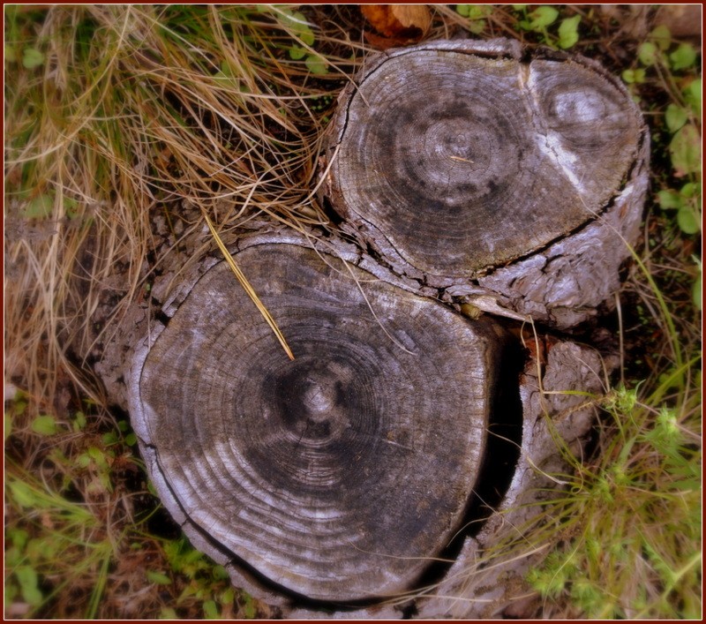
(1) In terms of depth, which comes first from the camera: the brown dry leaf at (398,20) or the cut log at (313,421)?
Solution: The cut log
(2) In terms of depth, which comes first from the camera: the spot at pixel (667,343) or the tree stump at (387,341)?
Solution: The tree stump at (387,341)
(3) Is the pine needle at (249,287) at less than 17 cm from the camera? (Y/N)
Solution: N
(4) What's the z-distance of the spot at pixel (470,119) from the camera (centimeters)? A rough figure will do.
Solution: 41 cm
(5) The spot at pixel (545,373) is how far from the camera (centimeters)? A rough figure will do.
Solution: 41 cm
